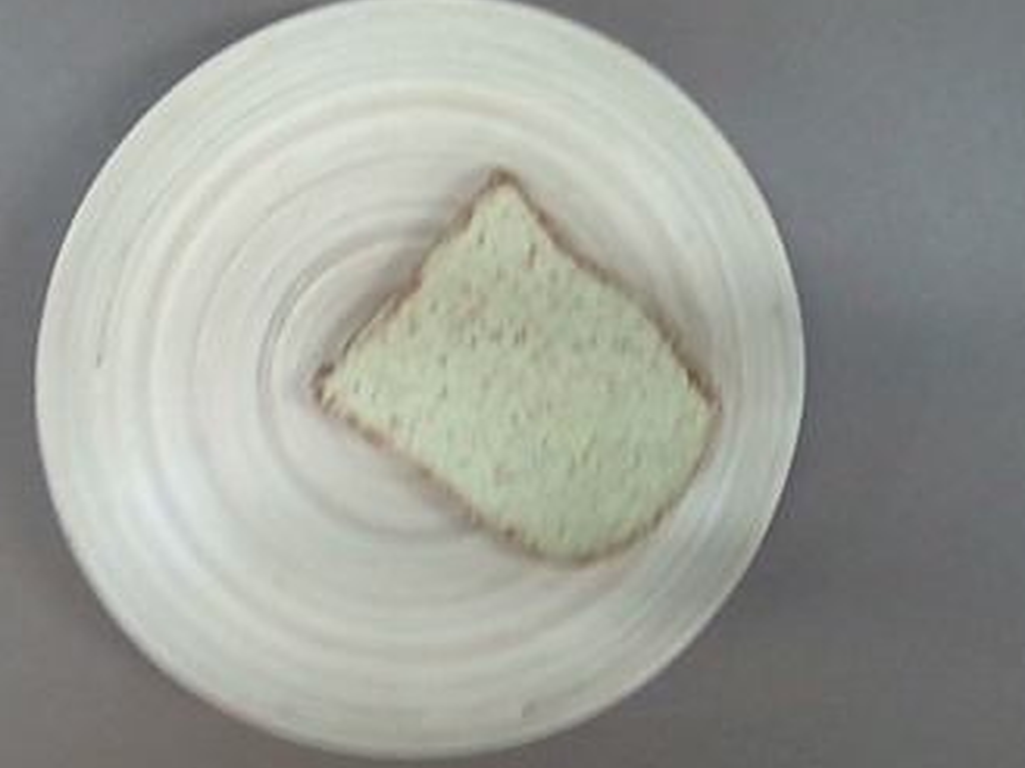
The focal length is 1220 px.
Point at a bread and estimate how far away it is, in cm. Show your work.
Position in the image: (514, 373)
Edges: (406, 283), (667, 511)
Apparent span = sqrt((667 - 406)^2 + (511 - 283)^2) = 347 px
Actual span ≈ 14.1 cm
Distance from the camera = focal length * actual span / apparent span = 1220 * 14.1 / 347 = 49.6 cm
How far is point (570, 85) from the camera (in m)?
0.461
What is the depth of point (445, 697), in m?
0.526
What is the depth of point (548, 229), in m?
0.473
